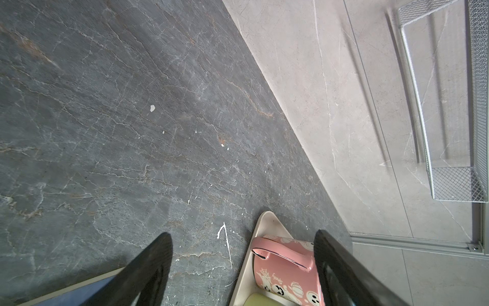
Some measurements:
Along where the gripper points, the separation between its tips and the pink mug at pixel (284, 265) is 101 millimeters.
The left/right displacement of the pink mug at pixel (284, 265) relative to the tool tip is 64 millimeters right.
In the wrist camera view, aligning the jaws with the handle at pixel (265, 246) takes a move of 34 millimeters right and 169 millimeters down.
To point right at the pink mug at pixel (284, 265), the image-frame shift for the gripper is down.
